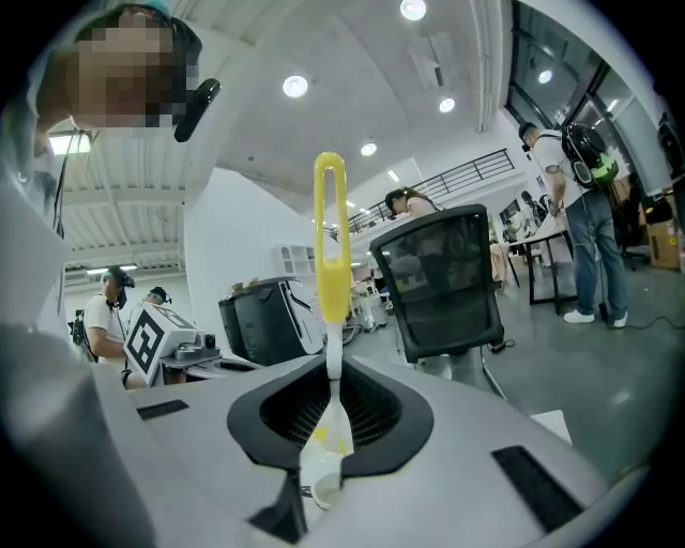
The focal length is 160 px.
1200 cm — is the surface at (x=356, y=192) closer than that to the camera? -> yes
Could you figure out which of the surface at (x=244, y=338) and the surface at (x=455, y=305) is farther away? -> the surface at (x=244, y=338)
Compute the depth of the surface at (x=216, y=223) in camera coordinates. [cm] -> 212 cm
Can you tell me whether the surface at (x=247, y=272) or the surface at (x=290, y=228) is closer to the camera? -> the surface at (x=247, y=272)
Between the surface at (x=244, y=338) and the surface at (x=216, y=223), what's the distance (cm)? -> 192 cm
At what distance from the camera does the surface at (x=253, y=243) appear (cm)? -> 260 cm
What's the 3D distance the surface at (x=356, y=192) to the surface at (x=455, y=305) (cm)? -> 677 cm
